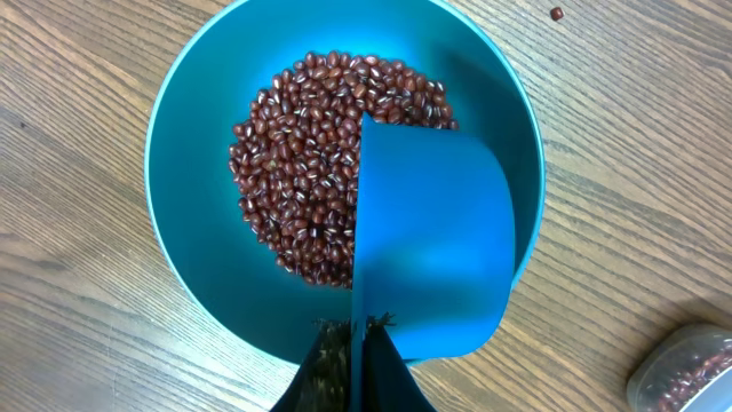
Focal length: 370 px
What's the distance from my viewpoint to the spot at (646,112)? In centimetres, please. about 22.4 cm
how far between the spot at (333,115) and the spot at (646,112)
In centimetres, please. about 19.2 cm
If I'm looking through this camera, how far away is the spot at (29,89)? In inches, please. about 10.6 in
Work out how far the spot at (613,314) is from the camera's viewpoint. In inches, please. about 9.9 in
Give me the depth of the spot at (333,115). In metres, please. about 0.190 m
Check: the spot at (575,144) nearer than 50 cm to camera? yep
